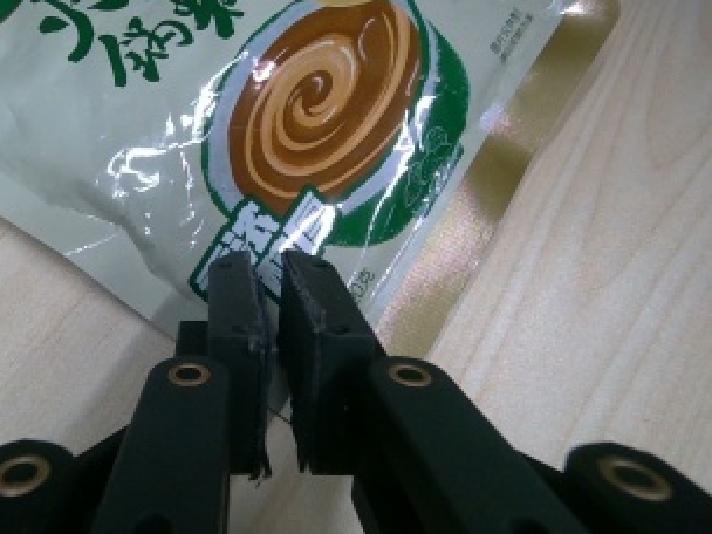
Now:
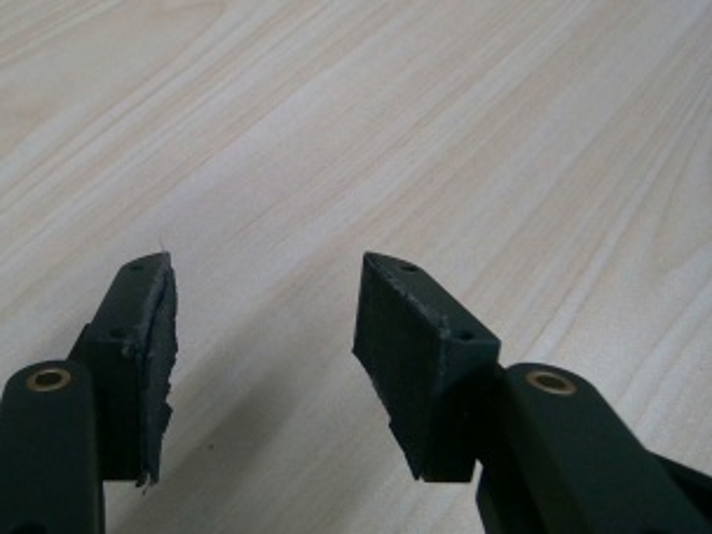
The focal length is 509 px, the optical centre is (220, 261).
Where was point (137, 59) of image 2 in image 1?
out of view
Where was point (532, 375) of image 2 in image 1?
on the gripper
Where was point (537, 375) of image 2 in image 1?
on the gripper
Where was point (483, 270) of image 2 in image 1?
hidden
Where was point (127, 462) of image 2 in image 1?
on the gripper
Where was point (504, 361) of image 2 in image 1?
hidden
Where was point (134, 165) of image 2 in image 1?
out of view
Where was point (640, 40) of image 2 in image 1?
out of view
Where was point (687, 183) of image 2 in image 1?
[620, 156]
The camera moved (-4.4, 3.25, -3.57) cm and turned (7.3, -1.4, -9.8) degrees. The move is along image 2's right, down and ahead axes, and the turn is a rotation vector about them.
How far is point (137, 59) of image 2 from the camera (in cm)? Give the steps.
Match in image 1: out of view, so can't triangulate
Depth ≈ 17.7 cm
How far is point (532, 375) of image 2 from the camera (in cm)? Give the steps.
Match in image 1: it moves with the camera, so can't triangulate
Depth ≈ 6.8 cm
